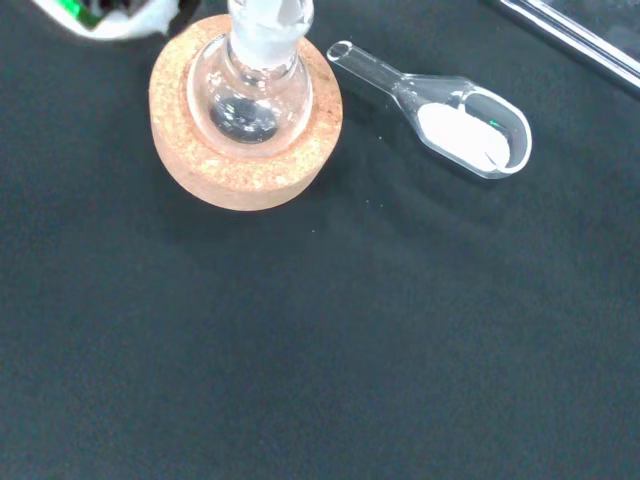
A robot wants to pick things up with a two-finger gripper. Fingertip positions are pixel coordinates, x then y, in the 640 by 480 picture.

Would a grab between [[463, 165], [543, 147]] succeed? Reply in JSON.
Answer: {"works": false, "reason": "finger_hits_object"}

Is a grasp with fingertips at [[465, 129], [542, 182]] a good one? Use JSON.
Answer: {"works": false, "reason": "finger_hits_object"}

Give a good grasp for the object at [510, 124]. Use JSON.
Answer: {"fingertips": [[469, 200], [510, 98]]}

